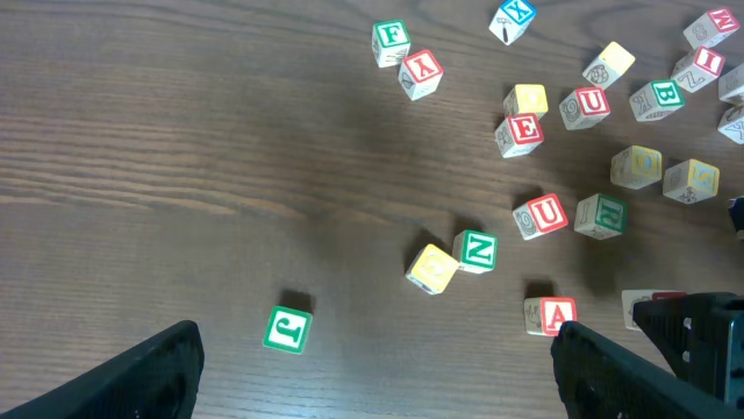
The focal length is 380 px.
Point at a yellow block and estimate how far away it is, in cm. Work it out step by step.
Location: (616, 56)
Edge pixels: (606, 47), (629, 67)
Size in pixels = √((629 − 606)² + (67 − 47)²) = 30 px
Real size ≈ 3.1 cm
Depth = focal length × real size / size in pixels = 380 × 3.1 / 30 = 39.3 cm
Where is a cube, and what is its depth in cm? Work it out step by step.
Location: (287, 329)
Edge pixels: (282, 351), (293, 310)
Size in pixels = √((293 − 282)² + (351 − 310)²) = 42 px
Real size ≈ 3.0 cm
Depth = focal length × real size / size in pixels = 380 × 3.0 / 42 = 27.1 cm
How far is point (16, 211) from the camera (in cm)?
31.8
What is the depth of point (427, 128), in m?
0.376
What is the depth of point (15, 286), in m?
0.302
